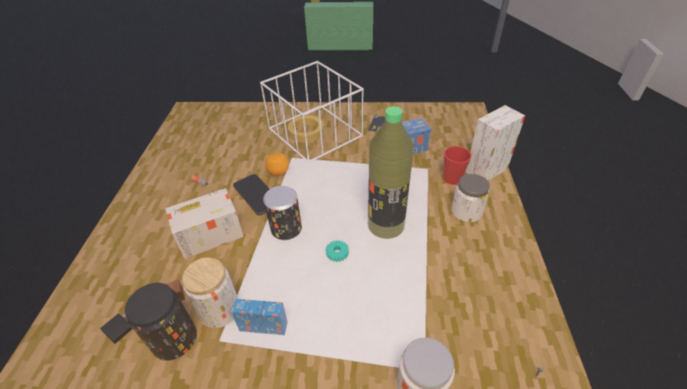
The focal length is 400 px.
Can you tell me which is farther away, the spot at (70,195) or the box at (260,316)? The spot at (70,195)
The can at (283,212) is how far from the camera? 858 mm
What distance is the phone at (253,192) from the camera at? 1033 mm
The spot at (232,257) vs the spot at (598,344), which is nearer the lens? The spot at (232,257)
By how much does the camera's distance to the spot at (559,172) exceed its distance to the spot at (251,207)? 1118 mm
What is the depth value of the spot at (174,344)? 701 mm
